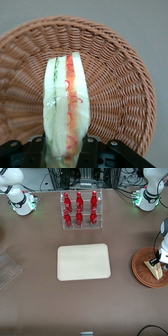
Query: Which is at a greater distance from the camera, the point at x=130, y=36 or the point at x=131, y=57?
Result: The point at x=130, y=36
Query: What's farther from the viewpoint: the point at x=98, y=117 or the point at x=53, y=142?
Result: The point at x=98, y=117
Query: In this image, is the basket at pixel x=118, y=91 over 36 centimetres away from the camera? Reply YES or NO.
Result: NO
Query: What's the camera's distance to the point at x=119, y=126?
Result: 25.6 centimetres
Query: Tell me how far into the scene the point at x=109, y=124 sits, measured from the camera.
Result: 25.4 centimetres
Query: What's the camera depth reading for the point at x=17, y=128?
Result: 24.2 centimetres
